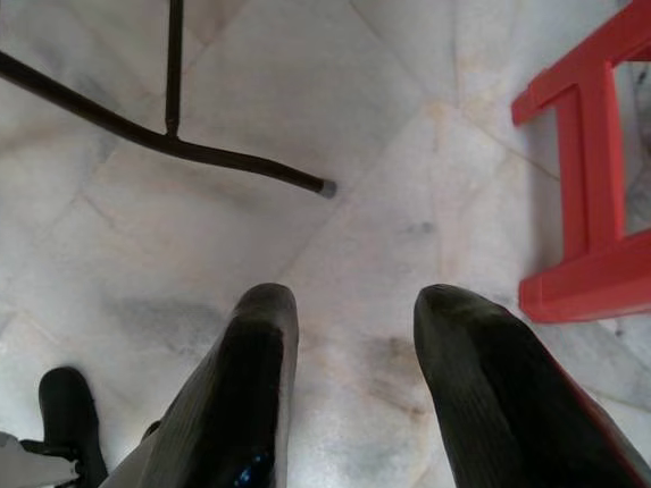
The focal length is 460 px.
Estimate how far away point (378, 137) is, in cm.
70.2
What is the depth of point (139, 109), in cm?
71.5
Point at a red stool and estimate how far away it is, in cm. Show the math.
Pixel: (594, 170)
Opposite edges: (581, 42), (581, 320)
Size in the image = 320 - 42 = 278 px
Physical size: about 33.5 cm
Distance from the camera = focal length * physical size / size in the image = 460 * 33.5 / 278 = 55.4 cm
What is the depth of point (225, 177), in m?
0.695
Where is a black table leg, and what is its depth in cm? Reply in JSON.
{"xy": [127, 125], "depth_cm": 50.4}
